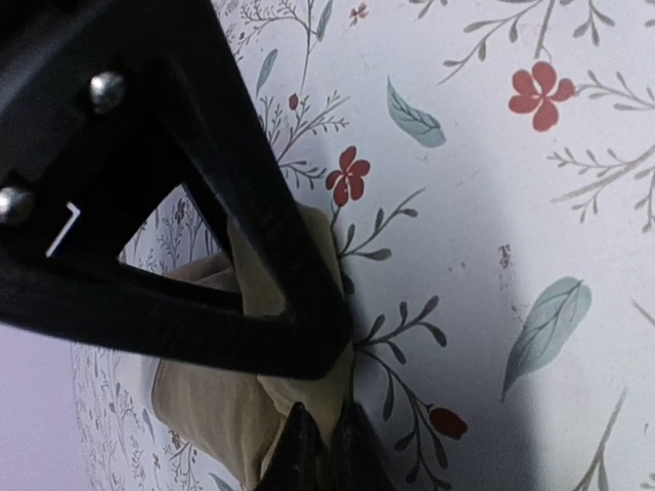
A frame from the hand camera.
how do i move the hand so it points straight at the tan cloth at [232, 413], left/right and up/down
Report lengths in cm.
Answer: left by 3.6 and down by 2.5
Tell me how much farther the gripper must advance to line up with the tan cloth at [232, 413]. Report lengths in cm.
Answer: 1.7
